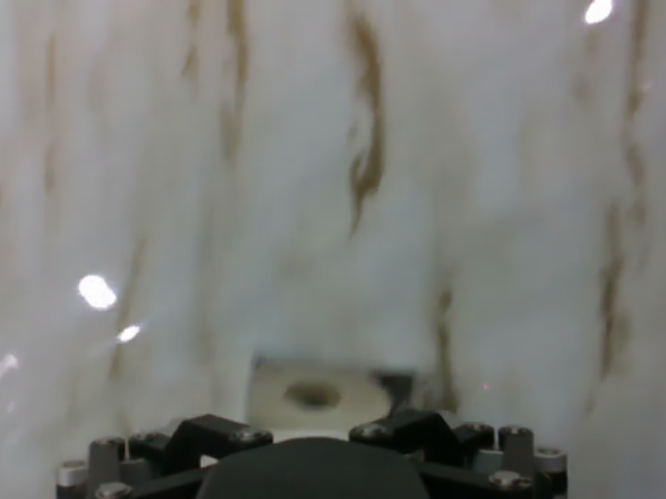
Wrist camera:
Give me the range from the camera to the spot at pixel (118,352). In cm, please. A rough figure will do. Number only.
Answer: 37
Tell me the distance between the camera and the spot at pixel (509,121). In cm, please. A rough figure will do. Number only.
Answer: 33
If I'm looking through this camera, how far away is the spot at pixel (471,155) (cm)? A rough figure will do. Number only.
Answer: 34
